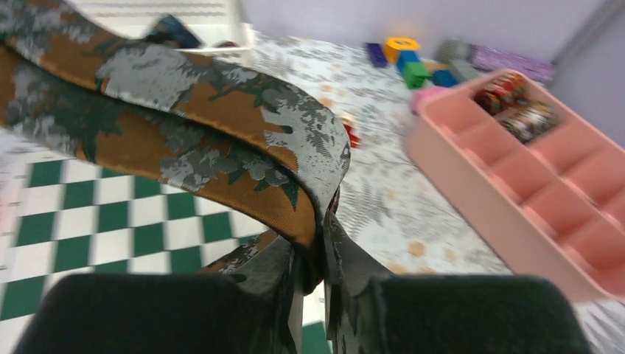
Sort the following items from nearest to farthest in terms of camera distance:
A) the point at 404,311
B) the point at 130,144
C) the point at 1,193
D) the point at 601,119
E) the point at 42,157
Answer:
the point at 404,311, the point at 130,144, the point at 1,193, the point at 42,157, the point at 601,119

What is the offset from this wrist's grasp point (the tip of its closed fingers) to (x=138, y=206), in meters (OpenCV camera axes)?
(-0.209, 0.012, 0.225)

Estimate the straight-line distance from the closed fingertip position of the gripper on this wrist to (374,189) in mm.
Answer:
303

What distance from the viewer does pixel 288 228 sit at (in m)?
0.094

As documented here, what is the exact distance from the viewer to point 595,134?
452mm

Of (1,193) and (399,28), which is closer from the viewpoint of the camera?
(1,193)

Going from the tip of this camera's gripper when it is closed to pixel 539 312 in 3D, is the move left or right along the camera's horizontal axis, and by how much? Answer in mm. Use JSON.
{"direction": "right", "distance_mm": 23}

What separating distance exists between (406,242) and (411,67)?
330 millimetres

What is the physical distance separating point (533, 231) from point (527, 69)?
445 mm

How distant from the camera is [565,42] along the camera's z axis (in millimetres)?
624

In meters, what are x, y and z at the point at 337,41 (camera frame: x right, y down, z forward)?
(0.045, -0.278, 0.635)

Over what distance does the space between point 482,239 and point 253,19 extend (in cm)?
54.5

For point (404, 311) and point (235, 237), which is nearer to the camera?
point (404, 311)

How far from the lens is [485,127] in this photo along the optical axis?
458 mm

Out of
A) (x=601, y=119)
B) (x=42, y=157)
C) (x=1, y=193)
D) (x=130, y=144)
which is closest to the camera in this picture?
(x=130, y=144)

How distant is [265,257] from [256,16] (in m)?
0.613

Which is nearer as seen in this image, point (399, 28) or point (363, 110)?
point (363, 110)

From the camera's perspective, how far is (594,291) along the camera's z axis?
314mm

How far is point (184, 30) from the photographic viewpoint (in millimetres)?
488

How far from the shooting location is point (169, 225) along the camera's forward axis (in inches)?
14.44

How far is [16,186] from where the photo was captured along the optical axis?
366 millimetres

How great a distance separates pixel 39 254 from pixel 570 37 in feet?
2.979

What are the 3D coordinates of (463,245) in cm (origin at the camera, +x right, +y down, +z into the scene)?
(19.2, 8.4, 41.3)

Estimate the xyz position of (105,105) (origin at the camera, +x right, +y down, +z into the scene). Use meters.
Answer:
(-0.056, -0.020, 0.084)

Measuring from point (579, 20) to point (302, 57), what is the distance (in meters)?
0.520

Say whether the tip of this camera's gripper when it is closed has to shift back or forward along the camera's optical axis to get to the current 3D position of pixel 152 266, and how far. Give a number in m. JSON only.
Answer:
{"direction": "forward", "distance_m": 0.189}

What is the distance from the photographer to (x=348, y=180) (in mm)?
443
